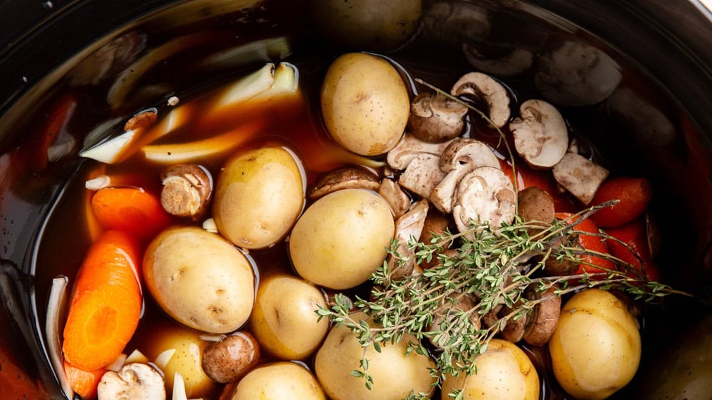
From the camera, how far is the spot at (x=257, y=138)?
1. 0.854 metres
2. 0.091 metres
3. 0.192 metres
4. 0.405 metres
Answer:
4
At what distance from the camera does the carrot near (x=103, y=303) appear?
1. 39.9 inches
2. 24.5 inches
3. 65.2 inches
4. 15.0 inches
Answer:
4
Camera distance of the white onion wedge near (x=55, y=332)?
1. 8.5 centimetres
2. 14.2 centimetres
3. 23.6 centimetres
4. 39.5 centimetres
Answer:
4
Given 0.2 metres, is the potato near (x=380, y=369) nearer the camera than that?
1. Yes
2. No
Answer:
2
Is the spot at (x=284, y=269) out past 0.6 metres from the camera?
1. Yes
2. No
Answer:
2
